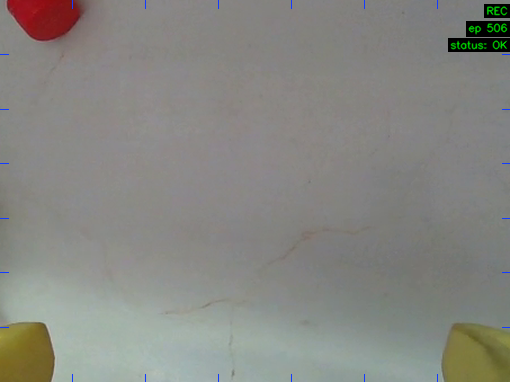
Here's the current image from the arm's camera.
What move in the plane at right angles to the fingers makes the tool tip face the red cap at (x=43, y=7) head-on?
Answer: In the plane normal to the approach direction, the tool must move to align with the red cap at (x=43, y=7) by 10.0 cm to the left and 5.5 cm up.
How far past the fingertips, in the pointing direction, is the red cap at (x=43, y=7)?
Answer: Projected onto the approach axis, the distance from the fingertips to the red cap at (x=43, y=7) comes to 16.1 cm.
